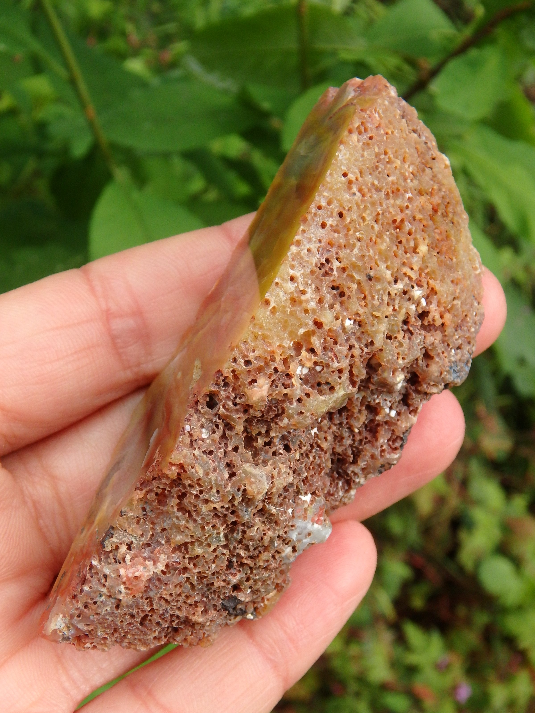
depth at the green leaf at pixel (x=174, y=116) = 0.28 meters
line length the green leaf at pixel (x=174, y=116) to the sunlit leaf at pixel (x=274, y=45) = 0.04 meters
